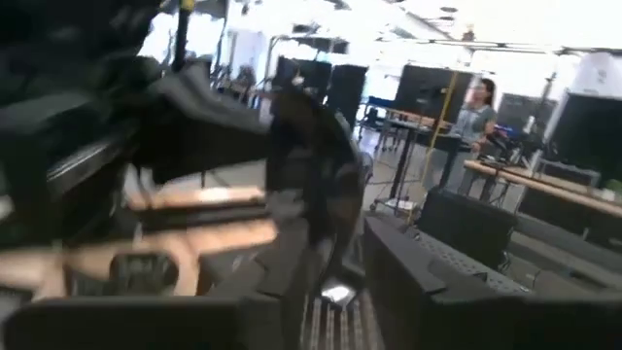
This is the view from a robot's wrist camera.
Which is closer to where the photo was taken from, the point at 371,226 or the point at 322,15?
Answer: point at 371,226
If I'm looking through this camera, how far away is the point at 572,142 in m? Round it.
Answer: 2.5
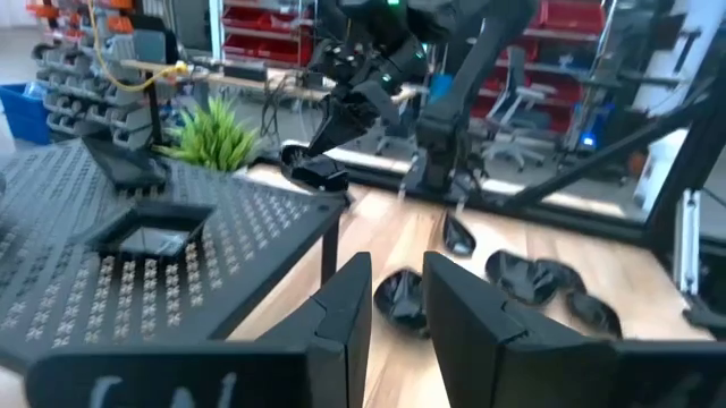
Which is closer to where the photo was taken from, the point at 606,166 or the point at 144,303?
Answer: point at 144,303
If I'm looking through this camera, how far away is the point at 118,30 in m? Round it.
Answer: 2.4
